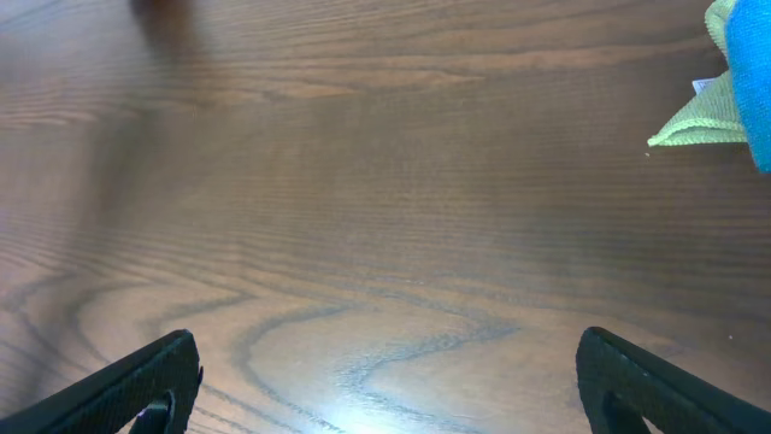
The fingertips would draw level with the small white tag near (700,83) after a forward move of 17.9 cm.
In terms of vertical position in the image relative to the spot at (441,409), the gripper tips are further up.
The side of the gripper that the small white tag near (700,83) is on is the right.
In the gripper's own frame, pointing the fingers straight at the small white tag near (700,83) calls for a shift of 19.4 cm to the right and 4.6 cm up.
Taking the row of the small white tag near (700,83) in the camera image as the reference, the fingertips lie below it.
